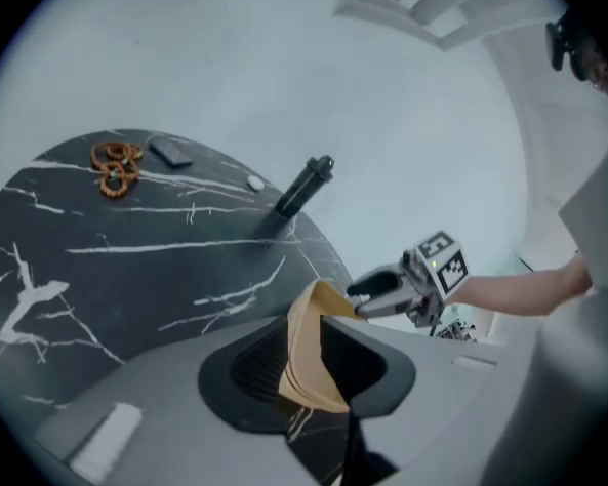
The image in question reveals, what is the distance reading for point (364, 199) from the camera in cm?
83.9

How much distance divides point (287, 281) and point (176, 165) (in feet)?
1.152

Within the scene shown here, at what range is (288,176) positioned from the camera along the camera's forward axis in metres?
0.798

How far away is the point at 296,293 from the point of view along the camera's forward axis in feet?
0.942

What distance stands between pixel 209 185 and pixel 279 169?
53.9 cm

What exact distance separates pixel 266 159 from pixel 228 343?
858mm

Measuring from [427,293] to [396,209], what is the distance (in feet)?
2.659

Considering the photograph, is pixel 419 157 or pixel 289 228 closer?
pixel 289 228

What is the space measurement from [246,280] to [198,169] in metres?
0.310

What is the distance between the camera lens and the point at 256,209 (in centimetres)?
39.1

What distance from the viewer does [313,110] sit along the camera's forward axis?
0.602 metres

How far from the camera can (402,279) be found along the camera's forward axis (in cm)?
23.8

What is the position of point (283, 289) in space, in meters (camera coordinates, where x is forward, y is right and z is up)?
(0.270, -0.037, -0.084)

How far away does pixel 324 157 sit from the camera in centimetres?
39.3

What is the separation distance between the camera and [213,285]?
184mm

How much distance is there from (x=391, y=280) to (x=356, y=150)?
0.701m

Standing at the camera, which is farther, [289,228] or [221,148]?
[221,148]

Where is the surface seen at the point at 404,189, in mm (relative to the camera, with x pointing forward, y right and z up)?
(777, 580, 309)

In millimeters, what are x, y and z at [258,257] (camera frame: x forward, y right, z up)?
(281, -84, -28)

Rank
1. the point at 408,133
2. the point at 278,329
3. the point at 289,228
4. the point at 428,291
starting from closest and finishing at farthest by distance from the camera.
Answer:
the point at 278,329, the point at 428,291, the point at 289,228, the point at 408,133

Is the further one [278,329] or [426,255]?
[426,255]

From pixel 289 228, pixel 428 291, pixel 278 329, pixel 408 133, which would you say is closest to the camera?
pixel 278 329

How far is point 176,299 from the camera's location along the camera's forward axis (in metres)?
0.138
